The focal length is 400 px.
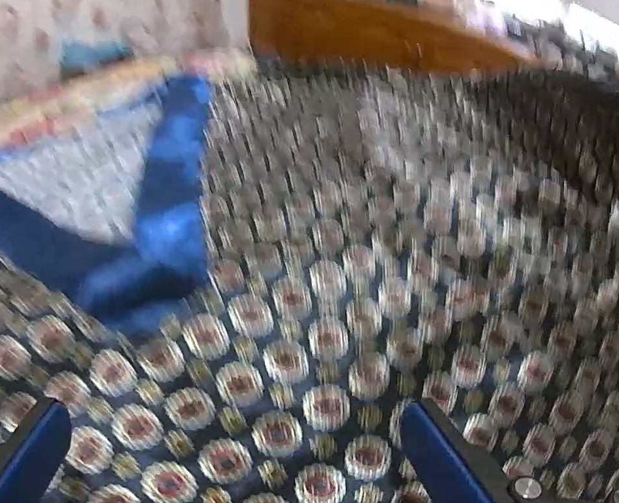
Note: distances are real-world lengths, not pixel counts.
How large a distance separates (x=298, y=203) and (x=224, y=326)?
8.9cm

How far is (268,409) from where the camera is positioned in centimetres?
13.4

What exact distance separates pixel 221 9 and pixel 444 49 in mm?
1220

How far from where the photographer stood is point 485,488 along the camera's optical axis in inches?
2.69

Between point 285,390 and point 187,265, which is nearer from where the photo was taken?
point 285,390

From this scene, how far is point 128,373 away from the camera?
132 mm

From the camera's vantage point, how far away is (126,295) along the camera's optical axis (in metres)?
0.157

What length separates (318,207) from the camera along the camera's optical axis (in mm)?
218

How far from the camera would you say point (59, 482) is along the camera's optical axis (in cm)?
9.7

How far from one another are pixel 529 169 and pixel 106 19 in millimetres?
1925

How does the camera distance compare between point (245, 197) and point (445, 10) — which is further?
point (445, 10)

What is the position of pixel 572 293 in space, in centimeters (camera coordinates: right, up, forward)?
(15.4, -1.9, 19.7)

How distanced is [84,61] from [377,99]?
1684 millimetres

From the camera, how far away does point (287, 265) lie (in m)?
0.183

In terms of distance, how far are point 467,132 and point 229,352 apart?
290 mm

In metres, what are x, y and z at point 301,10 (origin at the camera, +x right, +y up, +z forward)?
(0.012, 1.144, 1.674)

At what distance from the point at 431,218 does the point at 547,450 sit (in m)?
0.138

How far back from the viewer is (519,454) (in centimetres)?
13.0

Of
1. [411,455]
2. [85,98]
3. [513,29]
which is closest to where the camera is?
[411,455]

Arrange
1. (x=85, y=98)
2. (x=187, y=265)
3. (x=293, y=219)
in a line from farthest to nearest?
(x=85, y=98), (x=293, y=219), (x=187, y=265)

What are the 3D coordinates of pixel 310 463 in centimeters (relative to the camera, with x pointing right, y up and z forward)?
(0.3, -7.0, 12.2)

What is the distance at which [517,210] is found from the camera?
0.810 feet
